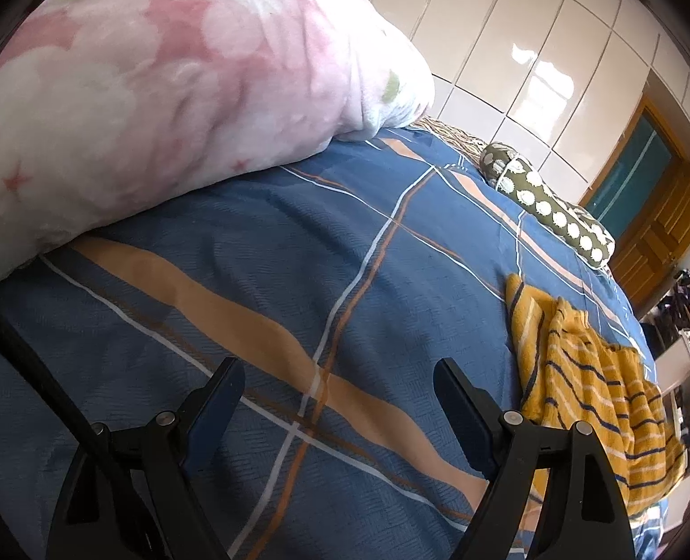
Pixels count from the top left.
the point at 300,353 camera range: 6 inches
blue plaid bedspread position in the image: 297,254
